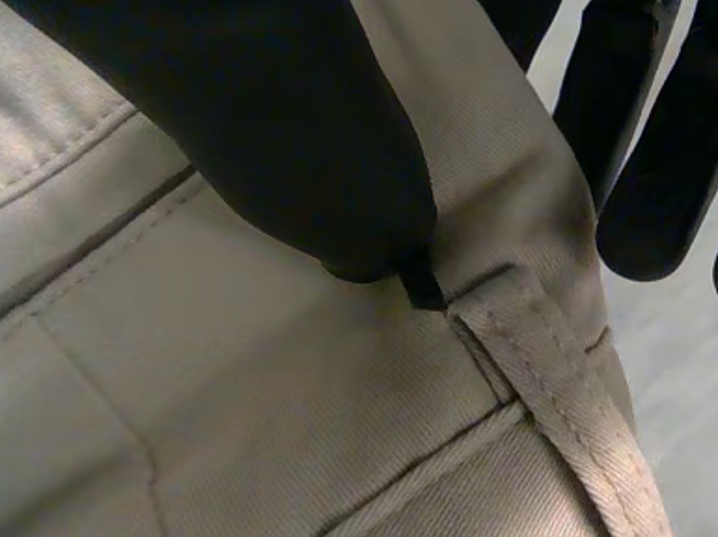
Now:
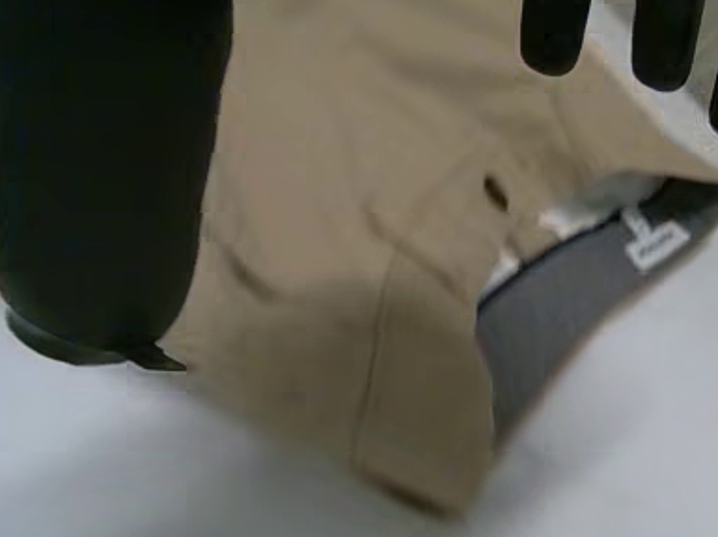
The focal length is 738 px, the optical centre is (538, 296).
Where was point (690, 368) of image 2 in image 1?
out of view
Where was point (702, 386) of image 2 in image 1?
out of view
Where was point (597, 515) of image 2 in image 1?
out of view
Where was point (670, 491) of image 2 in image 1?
out of view
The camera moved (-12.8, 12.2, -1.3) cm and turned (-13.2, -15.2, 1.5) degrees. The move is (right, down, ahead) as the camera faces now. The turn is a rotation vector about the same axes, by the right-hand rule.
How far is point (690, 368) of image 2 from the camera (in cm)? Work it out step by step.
Match in image 1: out of view, so can't triangulate
Depth by eye ~ 38.6 cm
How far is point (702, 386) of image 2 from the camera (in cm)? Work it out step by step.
Match in image 1: out of view, so can't triangulate
Depth by eye ~ 38.1 cm
